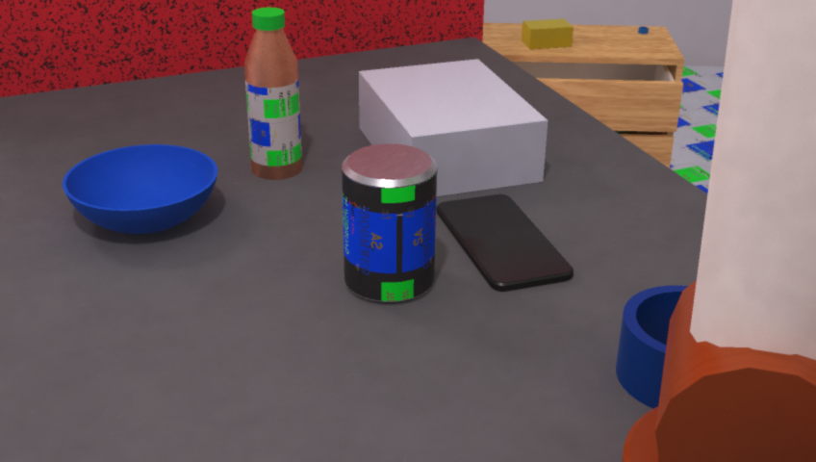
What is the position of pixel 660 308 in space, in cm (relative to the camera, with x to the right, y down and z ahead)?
(18.6, 5.7, 75.4)

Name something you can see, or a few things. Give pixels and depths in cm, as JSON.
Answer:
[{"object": "box", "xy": [456, 123], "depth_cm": 97.1}, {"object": "can", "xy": [389, 222], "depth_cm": 77.9}]

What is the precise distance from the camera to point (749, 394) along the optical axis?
519 millimetres

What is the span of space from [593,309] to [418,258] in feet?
0.48

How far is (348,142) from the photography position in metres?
1.09

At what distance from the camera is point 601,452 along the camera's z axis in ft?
2.19

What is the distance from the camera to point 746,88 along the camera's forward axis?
478mm

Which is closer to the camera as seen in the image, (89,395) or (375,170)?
(89,395)

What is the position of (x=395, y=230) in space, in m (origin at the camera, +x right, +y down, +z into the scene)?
(-0.010, 0.000, 0.782)

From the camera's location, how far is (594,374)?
74.0cm

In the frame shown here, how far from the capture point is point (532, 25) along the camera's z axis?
6.668 ft

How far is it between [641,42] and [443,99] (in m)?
1.17

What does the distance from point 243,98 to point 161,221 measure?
351 millimetres

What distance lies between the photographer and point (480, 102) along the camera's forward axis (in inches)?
40.11

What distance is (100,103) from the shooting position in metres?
1.18

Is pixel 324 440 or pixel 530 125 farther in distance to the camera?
pixel 530 125

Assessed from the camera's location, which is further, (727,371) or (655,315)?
(655,315)

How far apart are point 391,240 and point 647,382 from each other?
21.8 cm
